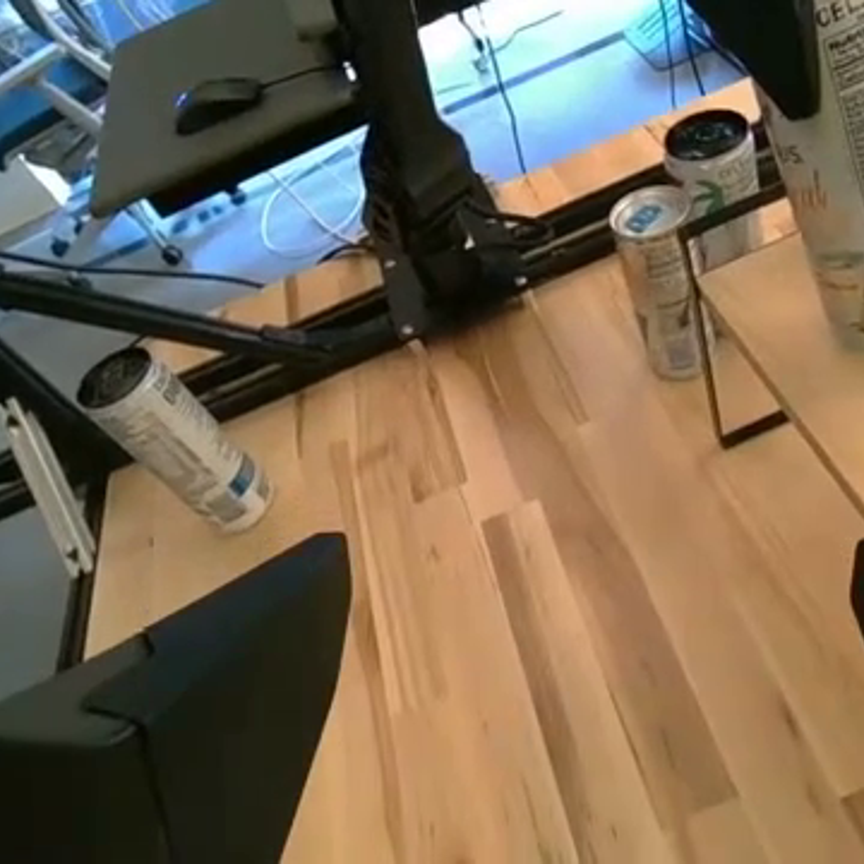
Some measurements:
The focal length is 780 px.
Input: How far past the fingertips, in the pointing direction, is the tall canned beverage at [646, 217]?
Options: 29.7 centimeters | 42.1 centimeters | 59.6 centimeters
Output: 42.1 centimeters
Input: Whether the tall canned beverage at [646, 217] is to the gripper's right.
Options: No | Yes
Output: Yes
